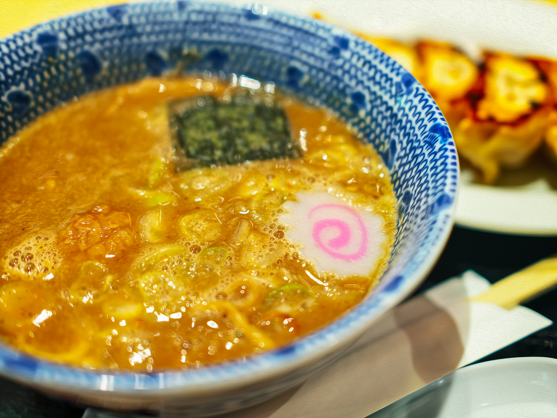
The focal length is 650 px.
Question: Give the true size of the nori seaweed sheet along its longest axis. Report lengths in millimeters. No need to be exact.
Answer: 42

